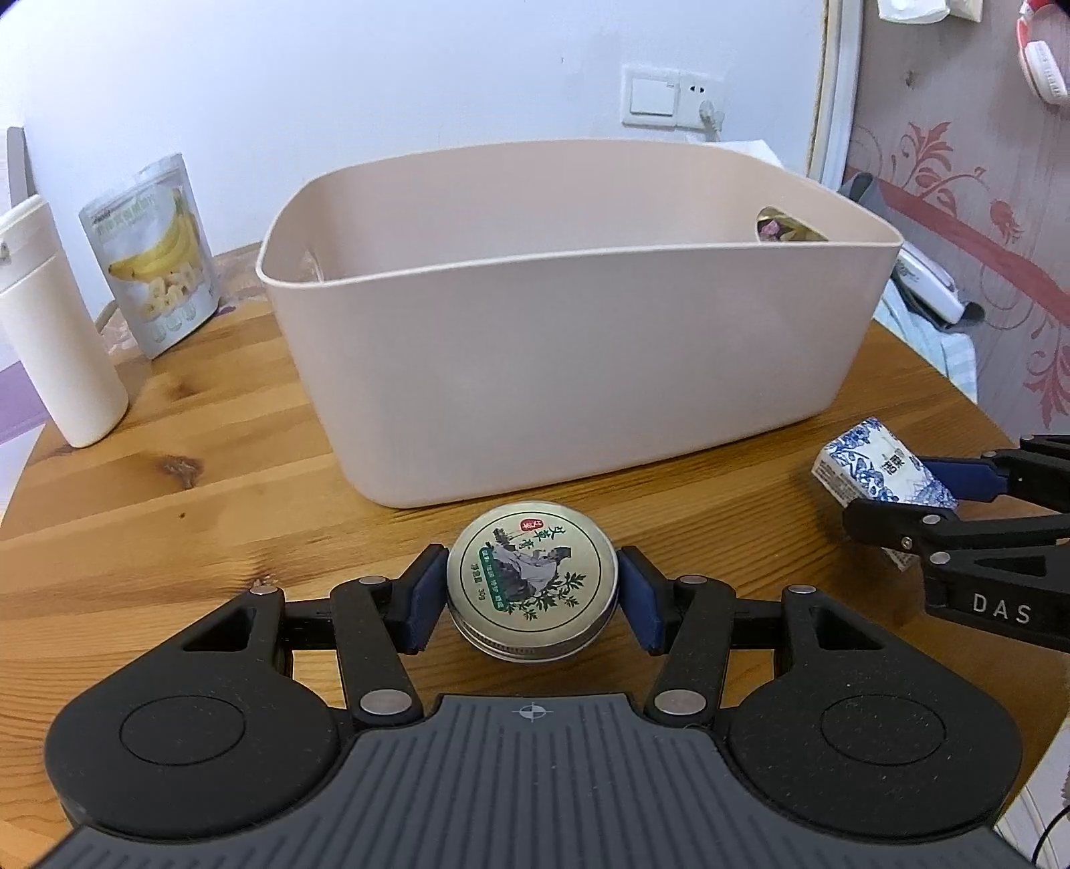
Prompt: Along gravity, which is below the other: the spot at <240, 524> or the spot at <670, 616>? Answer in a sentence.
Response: The spot at <240, 524> is lower.

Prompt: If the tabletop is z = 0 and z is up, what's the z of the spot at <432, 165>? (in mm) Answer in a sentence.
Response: It's 109 millimeters up.

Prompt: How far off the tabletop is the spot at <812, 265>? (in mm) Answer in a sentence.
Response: It's 111 millimeters up.

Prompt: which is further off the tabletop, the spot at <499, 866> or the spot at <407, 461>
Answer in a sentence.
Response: It's the spot at <499, 866>.

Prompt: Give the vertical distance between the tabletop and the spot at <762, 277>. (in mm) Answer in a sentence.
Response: It's 107 millimeters up.

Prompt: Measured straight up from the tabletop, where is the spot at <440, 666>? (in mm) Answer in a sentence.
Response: Its height is 0 millimeters.

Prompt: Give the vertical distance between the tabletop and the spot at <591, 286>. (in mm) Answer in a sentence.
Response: Its height is 109 millimeters.

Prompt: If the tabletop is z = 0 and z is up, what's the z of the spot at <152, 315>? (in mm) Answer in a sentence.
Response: Its height is 35 millimeters.

